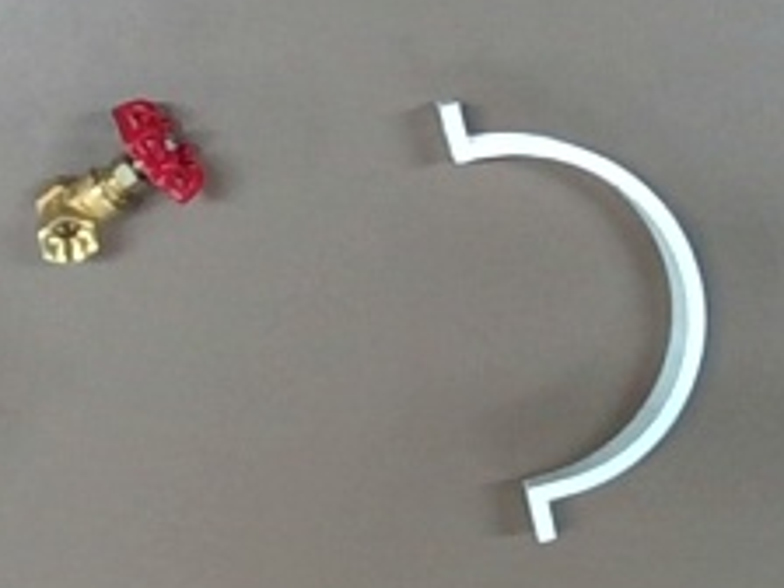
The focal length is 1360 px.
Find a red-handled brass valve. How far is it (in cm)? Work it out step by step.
Pixel: (82, 204)
Opposite edges: (38, 221), (180, 137)
Span in pixels = sqrt((180 - 38)^2 + (221 - 137)^2) = 165 px
True span ≈ 7.3 cm
Depth = focal length * true span / span in pixels = 1360 * 7.3 / 165 = 60.2 cm
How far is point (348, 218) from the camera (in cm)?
60.9
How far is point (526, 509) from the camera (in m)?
0.622
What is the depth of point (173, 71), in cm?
60.6
